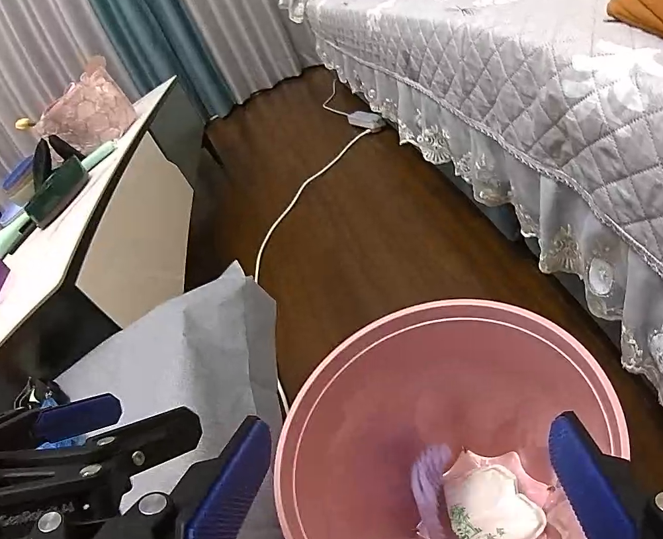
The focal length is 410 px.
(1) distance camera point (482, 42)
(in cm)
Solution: About 37.8 cm
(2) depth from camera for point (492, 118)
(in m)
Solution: About 0.437 m
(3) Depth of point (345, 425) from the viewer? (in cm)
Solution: About 33.5 cm
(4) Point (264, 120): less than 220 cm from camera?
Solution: Yes
